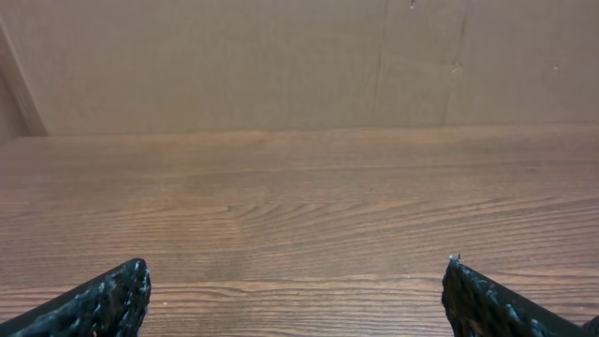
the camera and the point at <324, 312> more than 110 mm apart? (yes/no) yes
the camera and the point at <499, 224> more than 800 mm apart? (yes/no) no
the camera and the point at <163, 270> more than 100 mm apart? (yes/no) yes
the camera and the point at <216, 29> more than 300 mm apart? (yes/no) yes
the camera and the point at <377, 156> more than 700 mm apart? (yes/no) no
